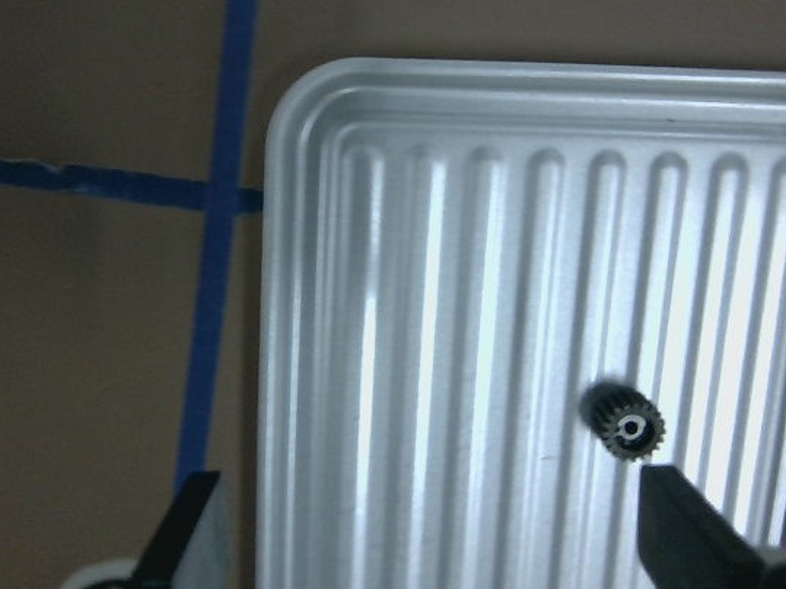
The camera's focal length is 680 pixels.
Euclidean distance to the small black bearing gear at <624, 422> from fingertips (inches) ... 4
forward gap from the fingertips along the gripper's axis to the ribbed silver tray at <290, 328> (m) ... 0.06
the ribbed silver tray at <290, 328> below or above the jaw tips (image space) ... above
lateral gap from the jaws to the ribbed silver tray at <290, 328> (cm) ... 4 left
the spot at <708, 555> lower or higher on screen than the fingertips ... lower
